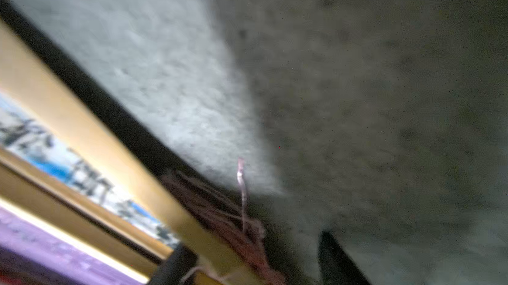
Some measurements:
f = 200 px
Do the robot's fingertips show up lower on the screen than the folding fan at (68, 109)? yes
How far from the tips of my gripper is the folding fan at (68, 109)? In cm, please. 8.7
